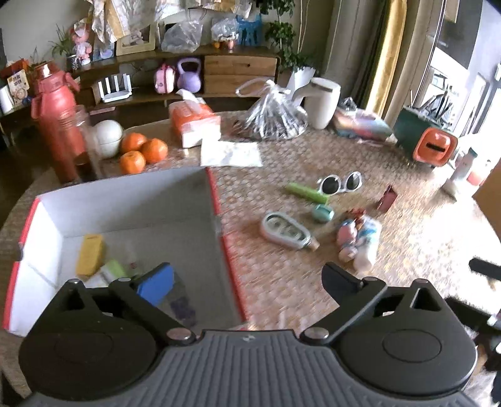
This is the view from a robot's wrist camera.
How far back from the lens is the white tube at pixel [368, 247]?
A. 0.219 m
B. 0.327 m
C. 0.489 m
B.
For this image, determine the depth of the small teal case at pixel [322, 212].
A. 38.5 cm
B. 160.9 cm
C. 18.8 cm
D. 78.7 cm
A.
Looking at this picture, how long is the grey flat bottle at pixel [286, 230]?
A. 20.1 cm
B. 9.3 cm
B.
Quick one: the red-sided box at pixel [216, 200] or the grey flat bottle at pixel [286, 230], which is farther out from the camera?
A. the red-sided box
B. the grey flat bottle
B.
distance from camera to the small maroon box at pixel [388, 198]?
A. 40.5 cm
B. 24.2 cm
A.
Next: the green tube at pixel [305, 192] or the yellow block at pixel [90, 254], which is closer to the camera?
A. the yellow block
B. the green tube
A.
